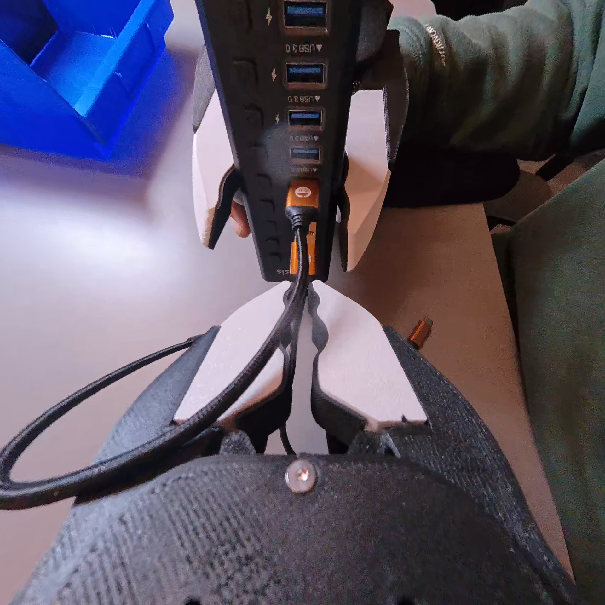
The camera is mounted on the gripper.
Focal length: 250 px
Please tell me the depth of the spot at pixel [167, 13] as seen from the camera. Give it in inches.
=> About 11.0 inches
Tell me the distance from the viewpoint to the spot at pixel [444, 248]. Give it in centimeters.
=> About 24.6 centimeters
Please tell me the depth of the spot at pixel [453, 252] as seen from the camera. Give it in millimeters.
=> About 245 millimeters
